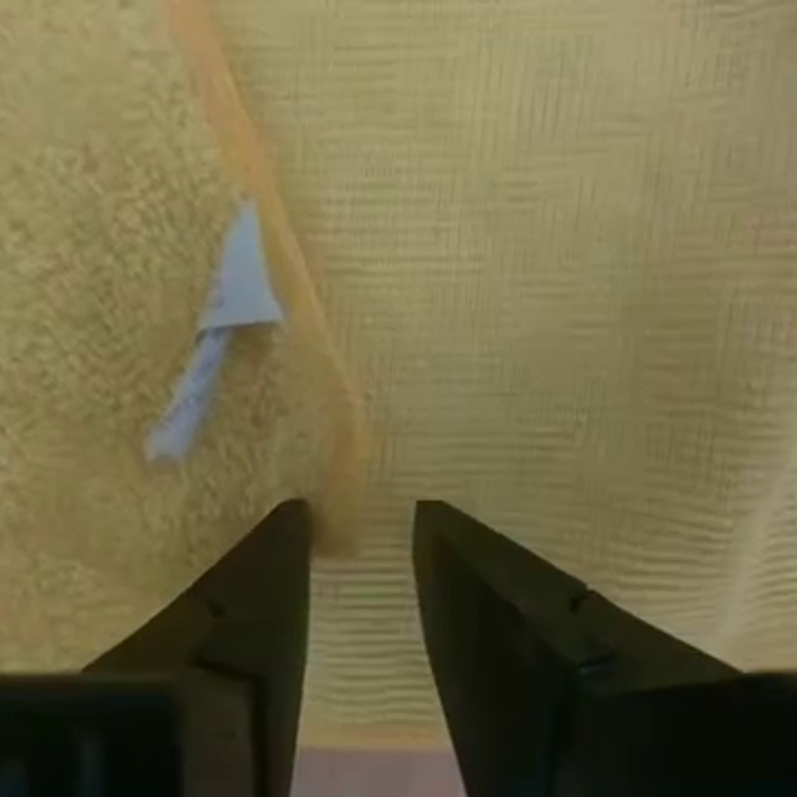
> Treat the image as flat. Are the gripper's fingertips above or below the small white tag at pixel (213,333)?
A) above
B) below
B
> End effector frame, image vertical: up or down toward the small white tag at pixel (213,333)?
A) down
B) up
B
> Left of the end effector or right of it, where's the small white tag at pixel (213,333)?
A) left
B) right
A
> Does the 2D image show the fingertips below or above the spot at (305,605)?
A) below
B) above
B
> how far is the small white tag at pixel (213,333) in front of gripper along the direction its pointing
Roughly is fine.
10 millimetres
